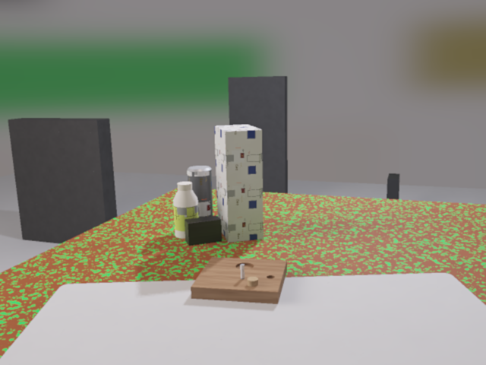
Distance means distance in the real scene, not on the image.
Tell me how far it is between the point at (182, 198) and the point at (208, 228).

approx. 0.084 m

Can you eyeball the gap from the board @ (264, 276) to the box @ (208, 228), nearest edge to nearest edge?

approx. 0.125 m

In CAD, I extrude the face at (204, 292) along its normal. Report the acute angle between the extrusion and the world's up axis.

approx. 90°

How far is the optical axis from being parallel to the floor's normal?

approx. 78°

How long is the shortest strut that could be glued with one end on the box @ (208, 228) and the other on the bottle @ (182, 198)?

approx. 0.018 m

